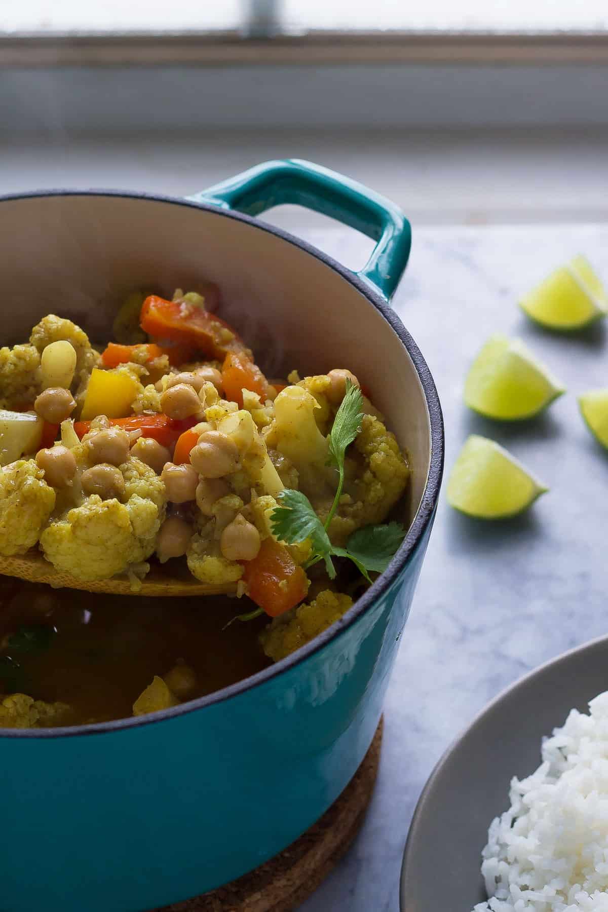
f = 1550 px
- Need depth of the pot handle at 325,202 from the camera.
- ~54.5cm
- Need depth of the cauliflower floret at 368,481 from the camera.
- ~49.3cm
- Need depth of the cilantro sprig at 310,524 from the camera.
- ~46.1cm
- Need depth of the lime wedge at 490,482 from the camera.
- ~62.6cm
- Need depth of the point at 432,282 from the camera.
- ~74.3cm
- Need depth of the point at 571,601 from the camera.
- ~60.6cm
